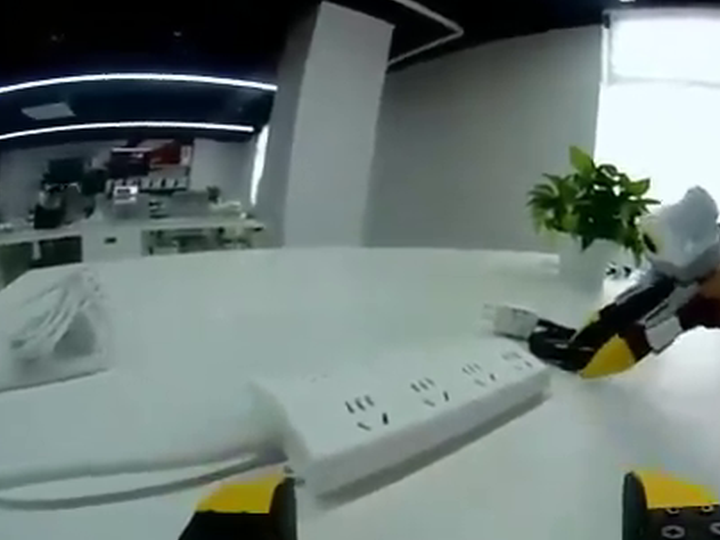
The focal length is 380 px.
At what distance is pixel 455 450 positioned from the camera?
7.10 inches

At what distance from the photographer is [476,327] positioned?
410mm

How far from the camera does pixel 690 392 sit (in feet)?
0.760

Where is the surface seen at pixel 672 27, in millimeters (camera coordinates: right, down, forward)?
(1919, -1769, 1486)

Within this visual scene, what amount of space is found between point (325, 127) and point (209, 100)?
237.7 cm

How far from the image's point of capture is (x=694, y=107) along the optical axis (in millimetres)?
1489

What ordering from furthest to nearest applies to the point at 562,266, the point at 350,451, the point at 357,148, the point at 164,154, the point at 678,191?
the point at 164,154
the point at 357,148
the point at 678,191
the point at 562,266
the point at 350,451

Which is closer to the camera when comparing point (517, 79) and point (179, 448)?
point (179, 448)

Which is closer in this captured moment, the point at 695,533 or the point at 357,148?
the point at 695,533

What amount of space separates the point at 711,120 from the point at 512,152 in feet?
4.889

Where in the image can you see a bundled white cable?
[50, 312]

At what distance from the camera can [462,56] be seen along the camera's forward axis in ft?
9.523

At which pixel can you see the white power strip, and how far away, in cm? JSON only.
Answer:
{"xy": [407, 410], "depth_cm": 18.6}

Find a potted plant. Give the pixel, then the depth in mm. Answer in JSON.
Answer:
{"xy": [594, 205], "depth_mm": 805}

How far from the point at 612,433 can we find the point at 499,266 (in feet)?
2.696

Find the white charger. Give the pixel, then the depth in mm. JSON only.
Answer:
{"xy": [512, 321], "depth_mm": 396}

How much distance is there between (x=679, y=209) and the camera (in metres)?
0.235

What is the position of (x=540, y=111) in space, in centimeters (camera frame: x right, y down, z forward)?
(124.3, -120.0, 235.5)

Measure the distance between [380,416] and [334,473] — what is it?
40mm

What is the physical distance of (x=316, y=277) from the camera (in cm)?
63.1

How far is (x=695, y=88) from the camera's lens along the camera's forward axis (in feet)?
4.767
